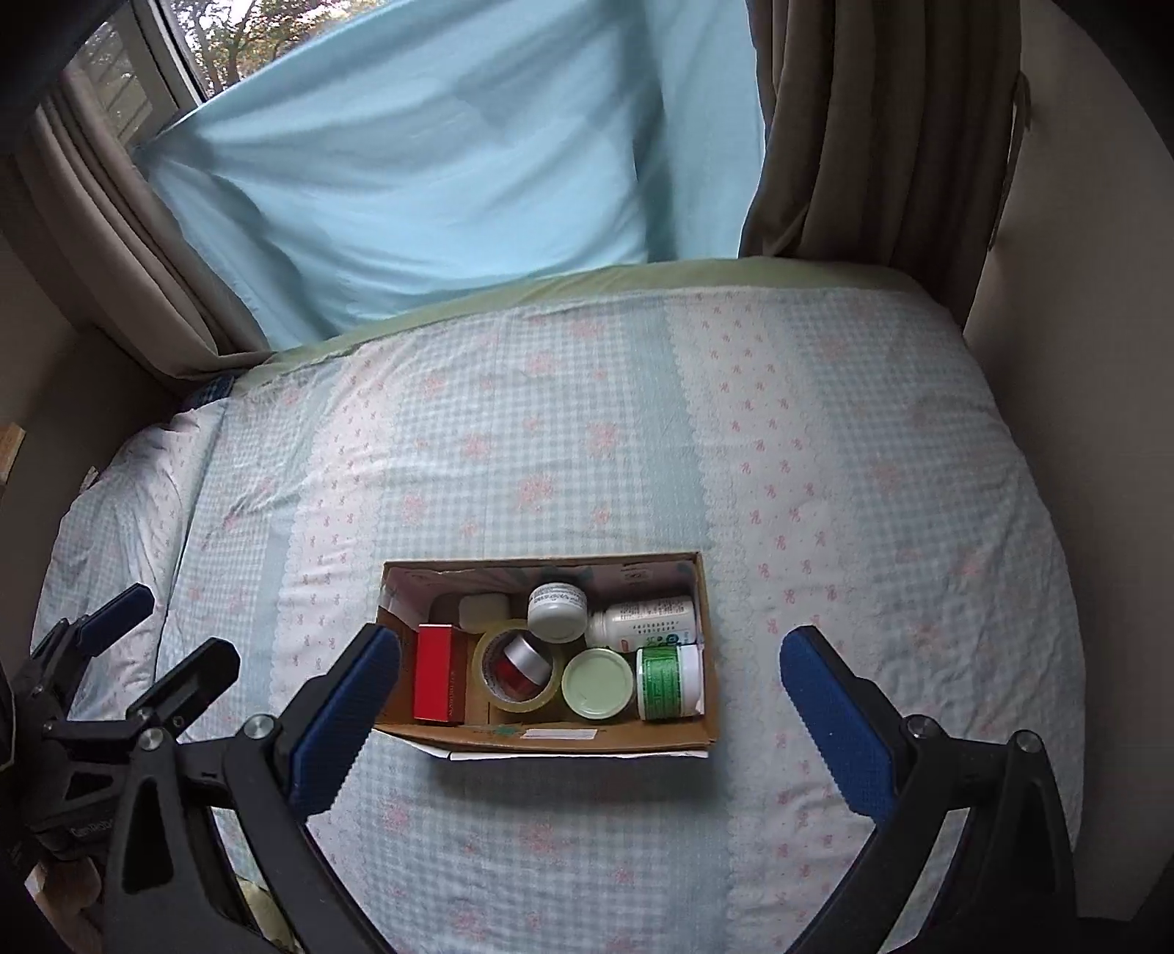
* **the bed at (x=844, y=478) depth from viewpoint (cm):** 47.8
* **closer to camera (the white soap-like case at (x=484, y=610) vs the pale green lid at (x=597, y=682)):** pale green lid
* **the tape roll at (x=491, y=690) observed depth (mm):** 415
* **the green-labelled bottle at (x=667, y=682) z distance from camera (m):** 0.367
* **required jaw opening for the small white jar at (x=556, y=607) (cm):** 5.6
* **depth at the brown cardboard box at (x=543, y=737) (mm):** 357
